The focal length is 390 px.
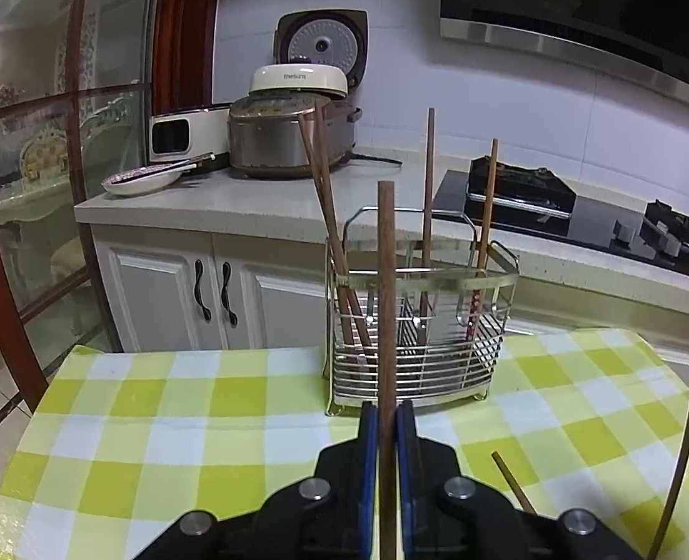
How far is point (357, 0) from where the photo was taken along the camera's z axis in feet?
2.941

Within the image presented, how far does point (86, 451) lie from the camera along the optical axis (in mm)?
278

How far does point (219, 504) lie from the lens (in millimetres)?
250

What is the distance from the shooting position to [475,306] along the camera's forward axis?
0.291 metres

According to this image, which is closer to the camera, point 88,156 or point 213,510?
point 213,510

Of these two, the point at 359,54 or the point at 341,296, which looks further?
the point at 359,54

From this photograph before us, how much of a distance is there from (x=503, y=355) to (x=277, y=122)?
608 mm

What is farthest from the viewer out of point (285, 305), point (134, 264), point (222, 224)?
point (134, 264)

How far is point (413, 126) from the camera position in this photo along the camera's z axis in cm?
101.2

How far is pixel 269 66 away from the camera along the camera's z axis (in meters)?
0.725

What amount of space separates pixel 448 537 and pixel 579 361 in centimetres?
44.8

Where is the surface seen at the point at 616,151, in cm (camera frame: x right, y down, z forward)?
(74.0, -38.4, 83.9)

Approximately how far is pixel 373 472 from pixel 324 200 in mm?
262

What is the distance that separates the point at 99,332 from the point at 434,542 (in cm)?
125.9

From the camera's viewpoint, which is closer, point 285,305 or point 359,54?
point 285,305

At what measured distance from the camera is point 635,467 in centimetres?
25.8

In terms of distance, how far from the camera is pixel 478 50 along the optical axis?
2.830 ft

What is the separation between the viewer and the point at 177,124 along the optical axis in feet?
2.713

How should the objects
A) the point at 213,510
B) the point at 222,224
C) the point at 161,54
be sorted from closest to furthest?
the point at 213,510 → the point at 222,224 → the point at 161,54

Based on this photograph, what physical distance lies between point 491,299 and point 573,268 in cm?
26.0

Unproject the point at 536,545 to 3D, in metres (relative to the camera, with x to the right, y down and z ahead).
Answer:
(0.038, 0.054, 0.058)

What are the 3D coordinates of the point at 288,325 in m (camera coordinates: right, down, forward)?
(-0.102, 0.080, 0.696)

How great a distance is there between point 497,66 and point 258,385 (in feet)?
3.185
